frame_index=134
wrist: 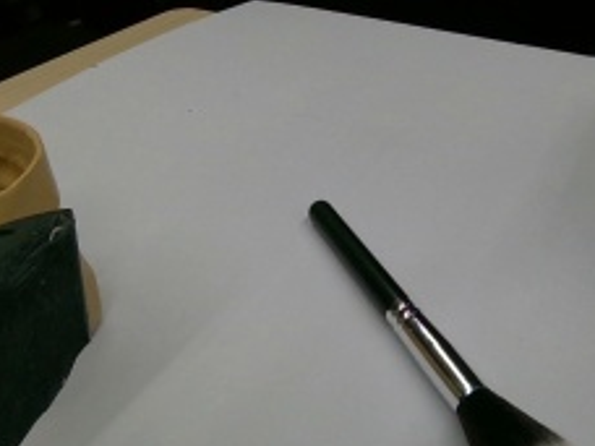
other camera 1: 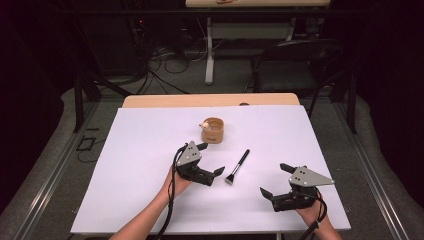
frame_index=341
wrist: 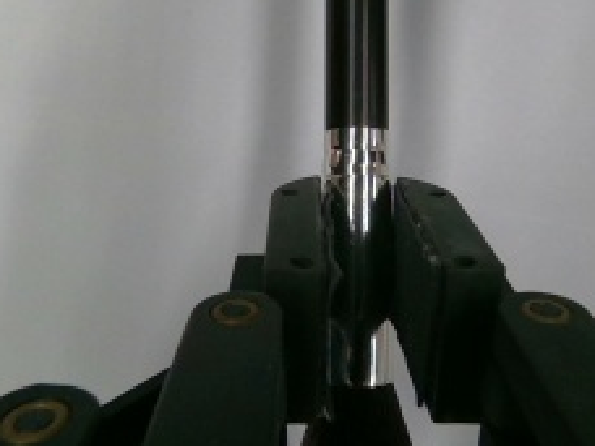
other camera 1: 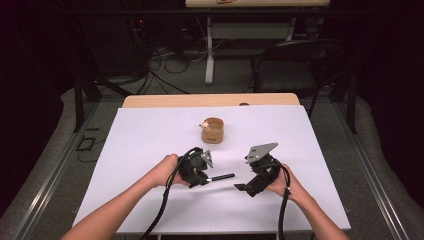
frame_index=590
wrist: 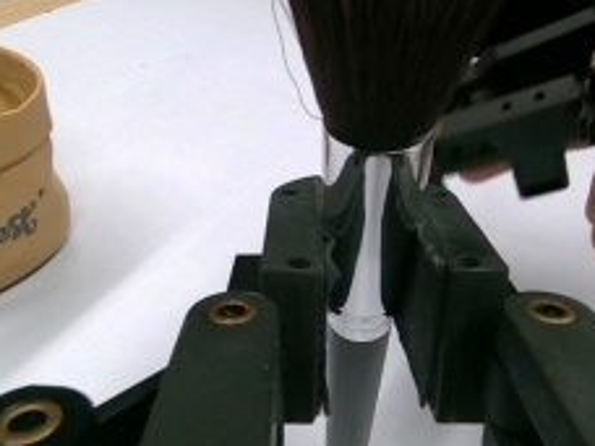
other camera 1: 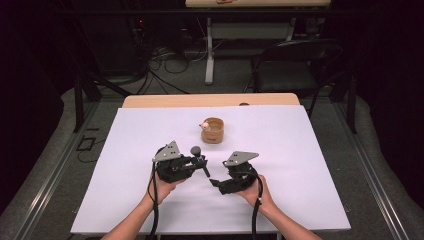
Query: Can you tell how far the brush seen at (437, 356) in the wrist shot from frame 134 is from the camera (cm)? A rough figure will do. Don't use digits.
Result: Nineteen centimetres
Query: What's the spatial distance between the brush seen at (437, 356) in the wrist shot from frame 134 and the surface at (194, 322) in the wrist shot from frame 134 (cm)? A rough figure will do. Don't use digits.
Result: Nine centimetres
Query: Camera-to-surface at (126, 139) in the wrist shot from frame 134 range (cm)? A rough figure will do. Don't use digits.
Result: Thirty-four centimetres
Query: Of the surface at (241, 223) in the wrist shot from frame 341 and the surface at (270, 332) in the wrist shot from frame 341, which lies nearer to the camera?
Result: The surface at (270, 332) in the wrist shot from frame 341
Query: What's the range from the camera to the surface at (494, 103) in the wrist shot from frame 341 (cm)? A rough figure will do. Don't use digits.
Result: Fifteen centimetres
